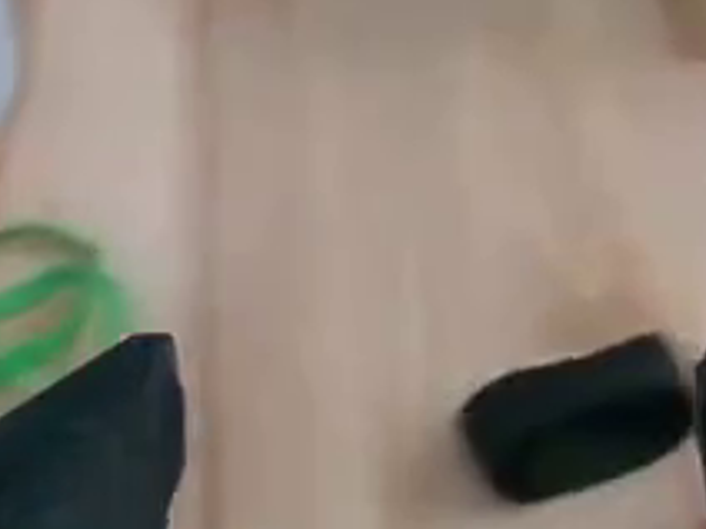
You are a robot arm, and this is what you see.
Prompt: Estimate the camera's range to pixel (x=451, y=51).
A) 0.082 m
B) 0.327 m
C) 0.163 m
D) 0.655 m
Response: B

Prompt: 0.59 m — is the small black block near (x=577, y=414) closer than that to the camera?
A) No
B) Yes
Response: B

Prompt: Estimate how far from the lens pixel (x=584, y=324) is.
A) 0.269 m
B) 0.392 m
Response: A

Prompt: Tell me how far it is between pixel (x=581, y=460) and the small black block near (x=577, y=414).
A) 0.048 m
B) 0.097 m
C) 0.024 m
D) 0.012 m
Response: D

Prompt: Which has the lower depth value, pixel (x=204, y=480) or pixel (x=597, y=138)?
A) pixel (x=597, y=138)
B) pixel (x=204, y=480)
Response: B

